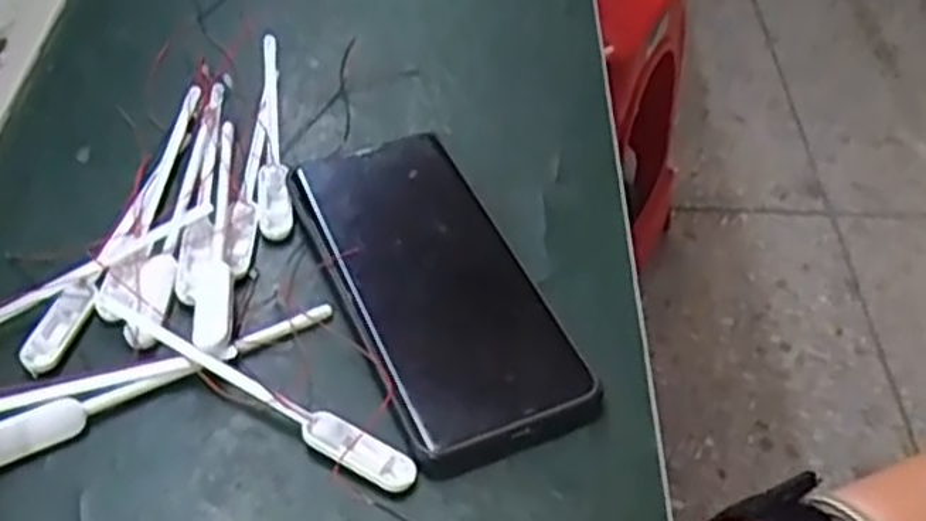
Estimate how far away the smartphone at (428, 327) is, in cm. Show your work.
Edge pixels: (375, 148), (521, 449)
Actual size across the line of sight ≈ 14.0 cm
Size in the image = √((521 - 375)² + (449 - 148)²) = 335 px
Focal length ≈ 990 px
Distance = focal length × actual size / size in the image = 990 × 14.0 / 335 = 41.4 cm
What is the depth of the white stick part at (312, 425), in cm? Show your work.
Edge pixels: (95, 303), (413, 482)
Actual size across the line of sight ≈ 13.8 cm
Size in the image = √((413 - 95)² + (482 - 303)²) = 365 px
Distance = focal length × actual size / size in the image = 990 × 13.8 / 365 = 37.4 cm
